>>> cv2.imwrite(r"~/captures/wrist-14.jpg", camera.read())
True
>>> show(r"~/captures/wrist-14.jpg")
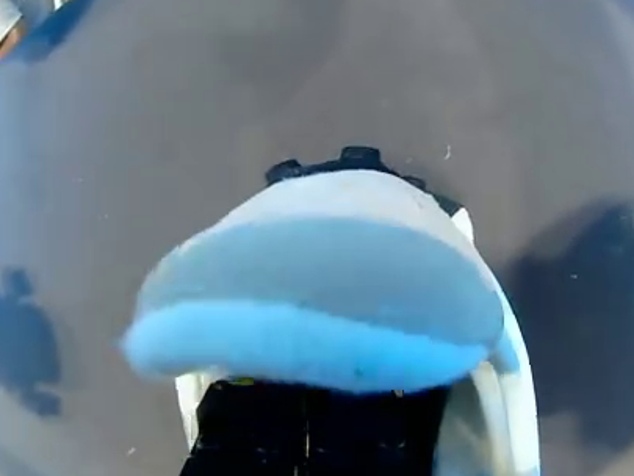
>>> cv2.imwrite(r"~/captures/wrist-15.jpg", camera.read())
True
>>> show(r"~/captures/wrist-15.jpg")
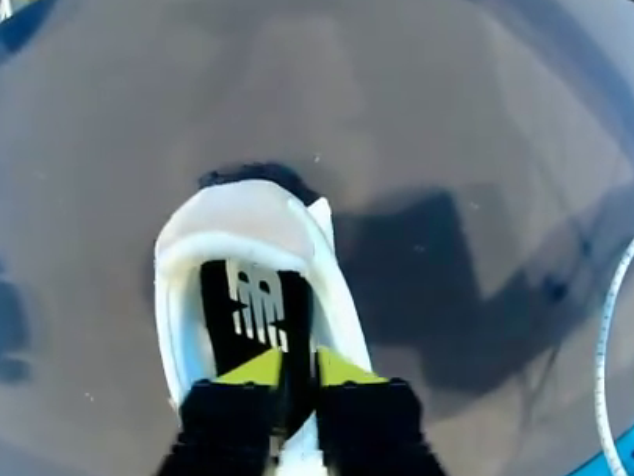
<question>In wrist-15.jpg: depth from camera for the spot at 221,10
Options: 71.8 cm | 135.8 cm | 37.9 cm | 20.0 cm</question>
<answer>20.0 cm</answer>
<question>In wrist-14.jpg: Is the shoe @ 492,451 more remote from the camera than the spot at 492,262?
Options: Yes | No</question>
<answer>No</answer>
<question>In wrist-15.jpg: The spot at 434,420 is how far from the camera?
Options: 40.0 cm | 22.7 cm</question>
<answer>22.7 cm</answer>
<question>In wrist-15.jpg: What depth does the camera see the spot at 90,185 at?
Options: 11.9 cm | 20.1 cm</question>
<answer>20.1 cm</answer>
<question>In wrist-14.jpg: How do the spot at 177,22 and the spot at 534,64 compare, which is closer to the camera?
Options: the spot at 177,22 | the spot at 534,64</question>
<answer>the spot at 534,64</answer>
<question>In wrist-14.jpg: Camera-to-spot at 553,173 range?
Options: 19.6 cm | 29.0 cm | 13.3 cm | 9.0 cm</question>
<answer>13.3 cm</answer>
